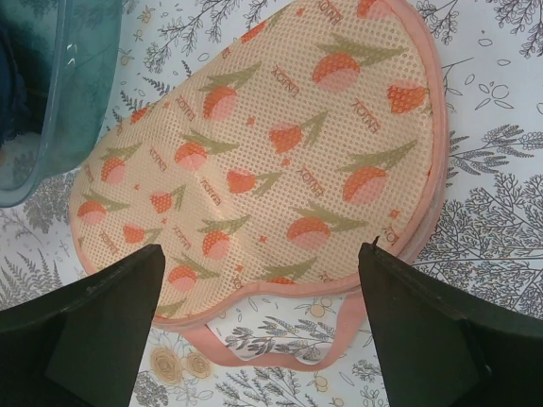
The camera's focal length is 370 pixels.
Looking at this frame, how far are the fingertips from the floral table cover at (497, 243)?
Approximately 16.0 centimetres
